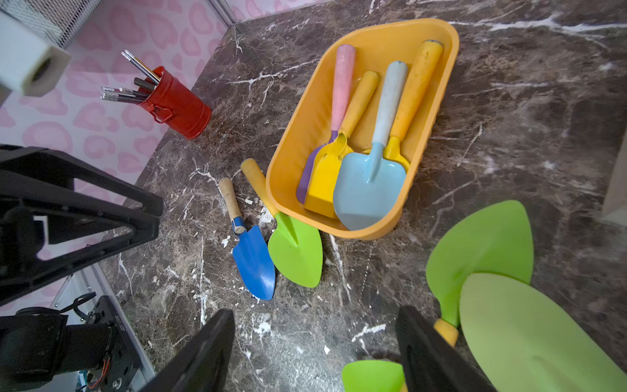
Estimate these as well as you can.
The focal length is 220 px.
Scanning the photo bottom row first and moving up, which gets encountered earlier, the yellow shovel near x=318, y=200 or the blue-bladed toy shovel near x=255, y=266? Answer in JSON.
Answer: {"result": "the blue-bladed toy shovel"}
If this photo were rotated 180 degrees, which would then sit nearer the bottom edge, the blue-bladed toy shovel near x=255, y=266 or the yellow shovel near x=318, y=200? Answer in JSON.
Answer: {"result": "the yellow shovel"}
